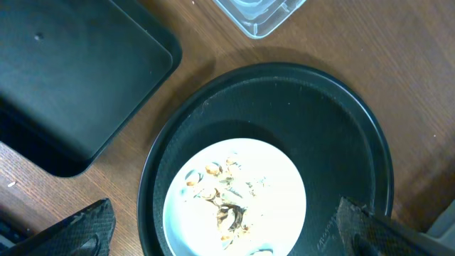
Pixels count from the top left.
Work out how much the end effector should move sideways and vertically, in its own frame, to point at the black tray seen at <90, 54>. 15.6 cm to the left and 3.3 cm up
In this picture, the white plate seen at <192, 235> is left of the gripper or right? left
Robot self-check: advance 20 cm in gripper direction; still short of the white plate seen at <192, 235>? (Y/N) N
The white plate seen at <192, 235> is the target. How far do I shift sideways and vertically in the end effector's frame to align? 4.6 cm to the left and 18.2 cm down
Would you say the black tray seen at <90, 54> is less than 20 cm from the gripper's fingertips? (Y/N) N
